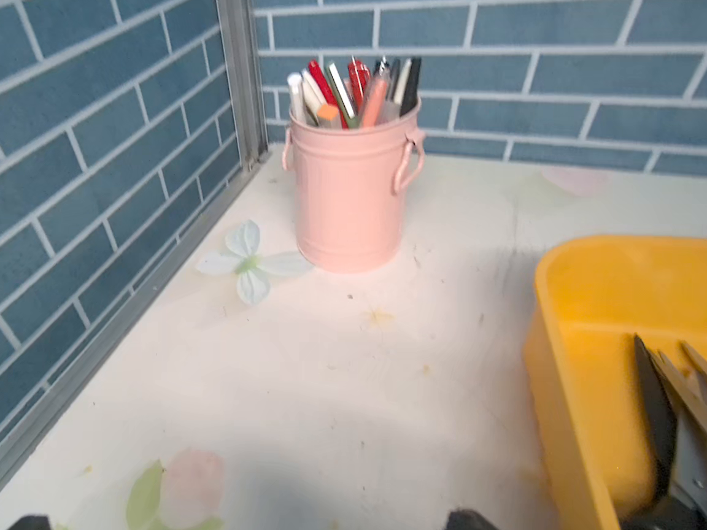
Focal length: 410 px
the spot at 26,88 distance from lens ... 10 inches
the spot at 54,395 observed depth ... 11 inches
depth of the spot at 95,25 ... 12 inches
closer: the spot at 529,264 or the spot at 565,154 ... the spot at 529,264
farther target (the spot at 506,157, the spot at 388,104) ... the spot at 506,157
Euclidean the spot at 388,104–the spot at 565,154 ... 10 inches
